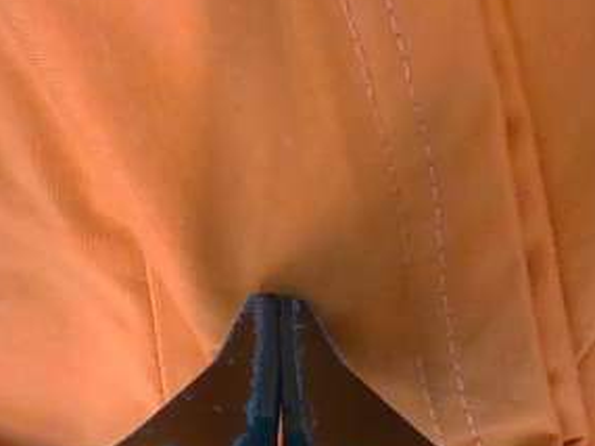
The depth at the spot at pixel (138, 257) is 146 millimeters.
Going straight from the spot at pixel (412, 271) to the orange cloth at (276, 201) covers 24 millimeters.
The spot at pixel (124, 409) and the spot at pixel (385, 178) are 84 millimeters apart.
